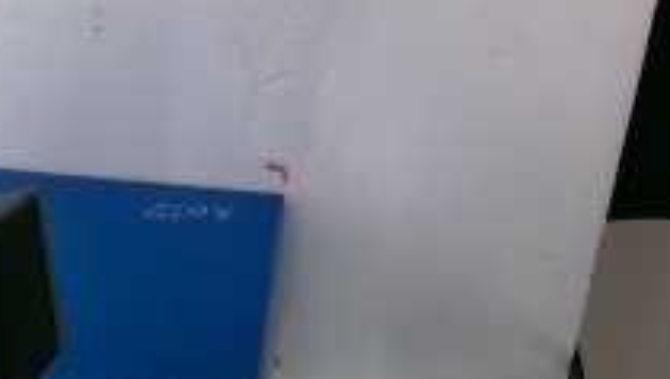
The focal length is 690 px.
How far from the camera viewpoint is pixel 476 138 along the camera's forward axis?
28.9 cm

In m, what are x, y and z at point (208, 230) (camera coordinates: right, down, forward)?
(-0.046, 0.015, 0.251)

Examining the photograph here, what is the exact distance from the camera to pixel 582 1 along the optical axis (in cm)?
27.3

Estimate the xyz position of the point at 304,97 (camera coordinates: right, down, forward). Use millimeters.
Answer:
(-13, -38, 281)

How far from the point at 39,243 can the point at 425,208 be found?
0.724 feet

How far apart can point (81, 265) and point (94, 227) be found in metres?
0.028

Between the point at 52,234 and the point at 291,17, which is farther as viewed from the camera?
the point at 291,17

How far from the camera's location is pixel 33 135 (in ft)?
0.925

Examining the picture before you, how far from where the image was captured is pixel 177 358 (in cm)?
17.9

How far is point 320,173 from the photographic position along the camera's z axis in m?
0.291

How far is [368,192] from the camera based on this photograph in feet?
0.967

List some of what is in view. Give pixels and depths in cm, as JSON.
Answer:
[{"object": "box", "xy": [126, 278], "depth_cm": 21.5}]

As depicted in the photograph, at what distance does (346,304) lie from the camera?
1.021ft

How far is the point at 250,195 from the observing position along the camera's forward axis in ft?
0.943

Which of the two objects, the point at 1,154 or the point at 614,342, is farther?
the point at 614,342

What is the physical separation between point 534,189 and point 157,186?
15.9 centimetres

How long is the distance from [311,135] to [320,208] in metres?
0.032

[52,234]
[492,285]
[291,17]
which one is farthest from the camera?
[492,285]
